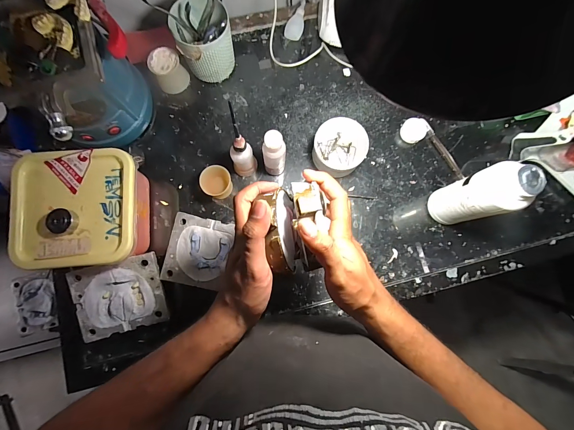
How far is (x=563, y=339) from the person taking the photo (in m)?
1.292

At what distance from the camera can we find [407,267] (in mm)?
527

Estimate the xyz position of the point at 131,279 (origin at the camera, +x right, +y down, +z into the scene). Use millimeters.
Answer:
(-245, 102, 453)

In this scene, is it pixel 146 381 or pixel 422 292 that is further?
pixel 422 292

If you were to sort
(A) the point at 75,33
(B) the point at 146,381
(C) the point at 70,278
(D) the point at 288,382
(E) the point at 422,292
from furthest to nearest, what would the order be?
(E) the point at 422,292 > (C) the point at 70,278 > (A) the point at 75,33 > (B) the point at 146,381 > (D) the point at 288,382

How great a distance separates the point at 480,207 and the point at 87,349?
0.670 m

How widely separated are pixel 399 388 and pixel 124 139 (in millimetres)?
553

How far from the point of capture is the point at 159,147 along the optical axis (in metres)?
0.548

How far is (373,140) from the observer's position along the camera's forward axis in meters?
0.565

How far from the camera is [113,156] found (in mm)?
433

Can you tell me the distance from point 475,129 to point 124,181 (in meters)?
0.647

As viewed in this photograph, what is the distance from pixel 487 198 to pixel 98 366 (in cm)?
66.9

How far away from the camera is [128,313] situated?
17.86 inches

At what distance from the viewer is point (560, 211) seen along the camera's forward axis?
0.563 m

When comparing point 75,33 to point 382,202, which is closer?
point 75,33

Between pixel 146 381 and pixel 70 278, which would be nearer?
pixel 146 381

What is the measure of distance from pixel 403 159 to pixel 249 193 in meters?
0.377

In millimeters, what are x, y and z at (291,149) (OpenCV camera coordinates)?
(8, -127, 553)

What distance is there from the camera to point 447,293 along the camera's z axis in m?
1.222

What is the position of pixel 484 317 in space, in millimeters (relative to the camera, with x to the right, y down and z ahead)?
(860, 448, 1249)

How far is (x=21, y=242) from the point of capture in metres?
0.412

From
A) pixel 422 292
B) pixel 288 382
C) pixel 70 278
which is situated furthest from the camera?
pixel 422 292

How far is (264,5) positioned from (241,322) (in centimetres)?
64.4
